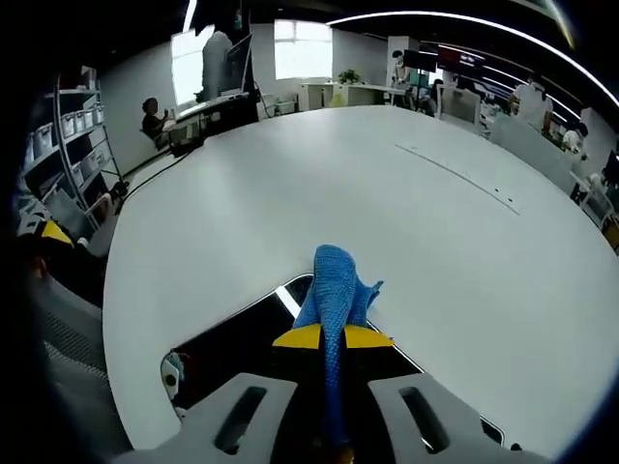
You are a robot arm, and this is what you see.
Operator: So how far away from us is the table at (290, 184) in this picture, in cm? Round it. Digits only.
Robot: 27
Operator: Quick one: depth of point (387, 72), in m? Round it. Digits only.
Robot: 4.29
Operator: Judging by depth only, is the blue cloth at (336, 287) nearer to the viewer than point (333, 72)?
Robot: yes
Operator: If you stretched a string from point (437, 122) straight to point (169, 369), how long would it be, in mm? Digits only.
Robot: 1014
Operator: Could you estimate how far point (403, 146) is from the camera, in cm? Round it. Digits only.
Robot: 39
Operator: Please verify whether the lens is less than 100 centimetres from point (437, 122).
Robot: yes
